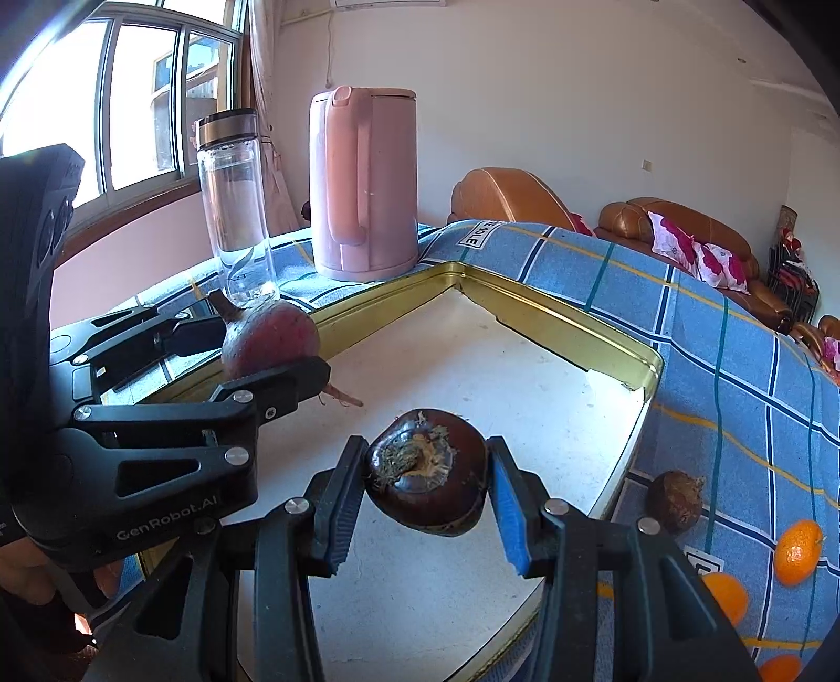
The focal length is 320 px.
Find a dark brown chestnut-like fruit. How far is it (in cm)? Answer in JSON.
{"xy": [427, 465], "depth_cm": 9.7}
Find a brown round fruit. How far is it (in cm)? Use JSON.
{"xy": [675, 500], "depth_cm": 12.2}
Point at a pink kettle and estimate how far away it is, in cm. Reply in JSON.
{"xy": [363, 131], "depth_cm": 23.2}
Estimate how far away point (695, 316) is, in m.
0.24
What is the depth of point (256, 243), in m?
0.28
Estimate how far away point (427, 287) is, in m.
0.27
